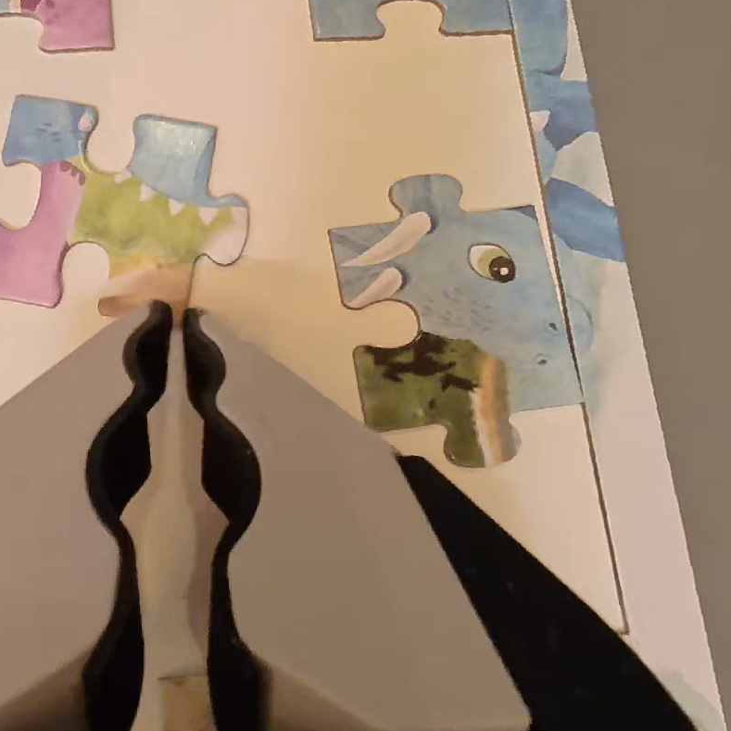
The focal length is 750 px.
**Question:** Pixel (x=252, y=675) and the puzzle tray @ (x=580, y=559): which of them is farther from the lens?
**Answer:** It would be the puzzle tray @ (x=580, y=559).

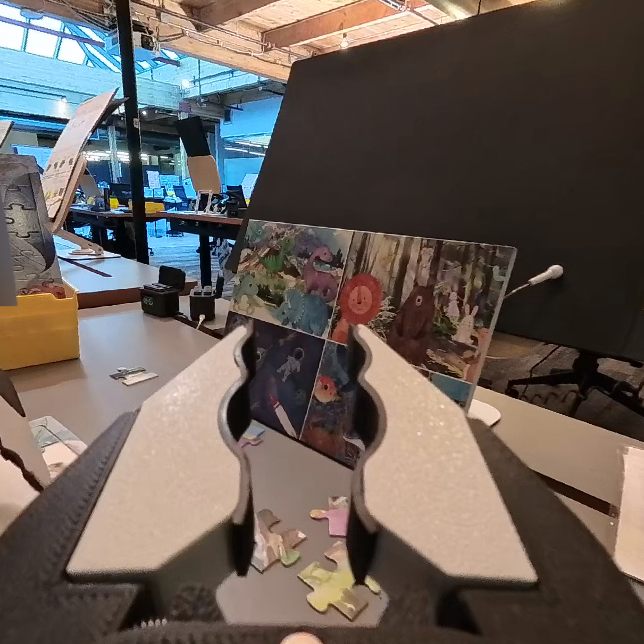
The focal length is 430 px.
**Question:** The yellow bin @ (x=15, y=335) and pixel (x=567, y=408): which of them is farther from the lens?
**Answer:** It would be pixel (x=567, y=408).

